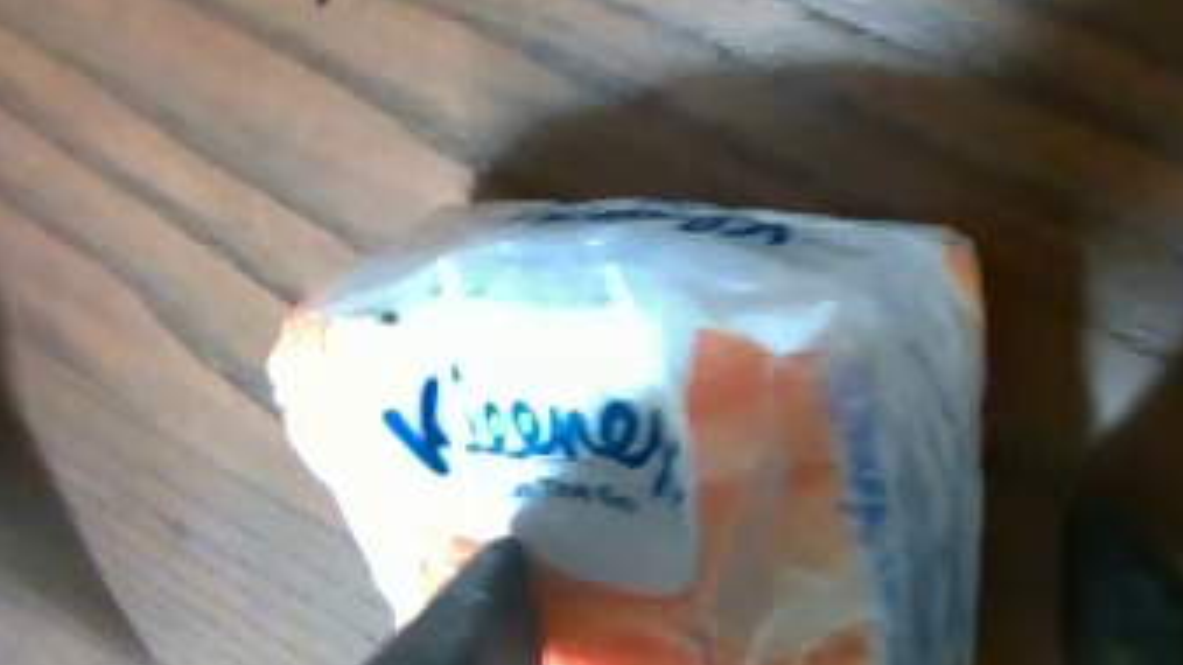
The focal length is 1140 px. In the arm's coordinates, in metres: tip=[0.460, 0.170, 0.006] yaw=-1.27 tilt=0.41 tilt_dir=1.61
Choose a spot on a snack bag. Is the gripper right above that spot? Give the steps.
Snack bag: at (659, 383)
Going straight down, the gripper lands at: (761, 615)
Offset right in the image ~ -0.003 m
Offset up in the image ~ 0.026 m
Image right, in the arm's axes = (cos(yaw), sin(yaw)) = (cos(-1.27), sin(-1.27)) = (0.296, -0.955)
Image up, in the arm's axes = (-sin(yaw), cos(yaw)) = (0.955, 0.296)
Move = offset right * image right + offset up * image up = -0.003 * (0.296, -0.955) + 0.026 * (0.955, 0.296) = (0.024, 0.011) m
Target = tip + move = (0.460, 0.170) + (0.024, 0.011) = (0.484, 0.181) m
Distance to move = sqrt(0.024**2 + 0.011**2) = 0.026 m
Lined up (within 0.02 m)? 0.026 >= 0.02, so no
